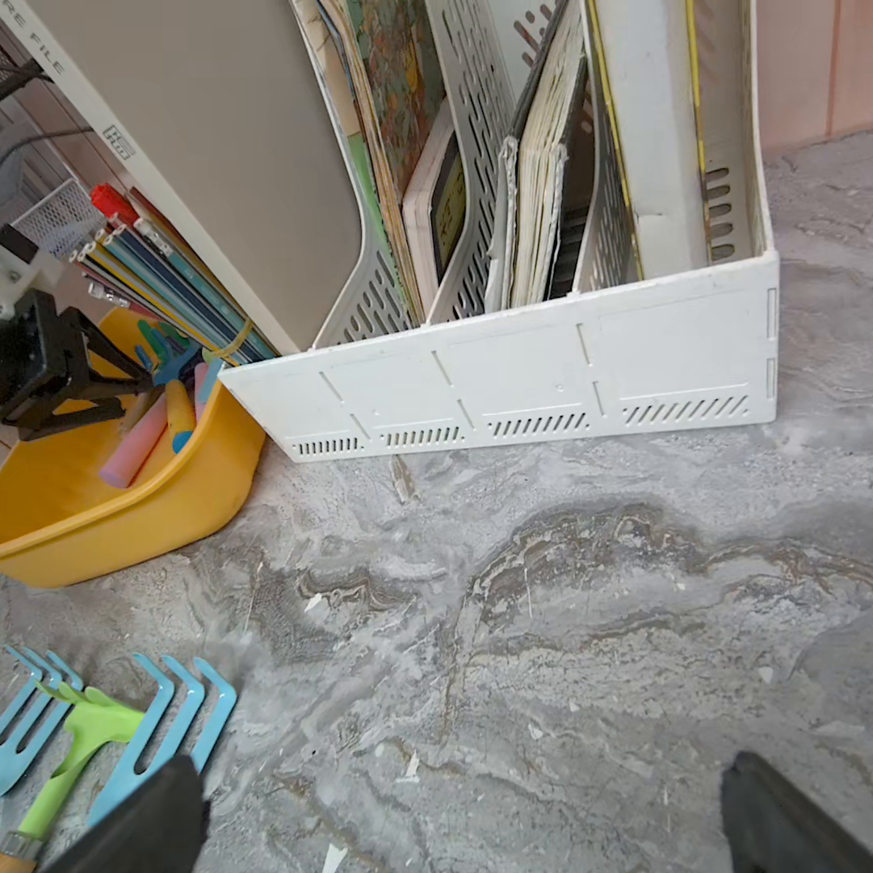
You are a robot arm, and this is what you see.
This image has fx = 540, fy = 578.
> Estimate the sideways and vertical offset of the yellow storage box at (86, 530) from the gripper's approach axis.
left 27 centimetres; down 11 centimetres
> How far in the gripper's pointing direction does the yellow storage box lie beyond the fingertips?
26 centimetres
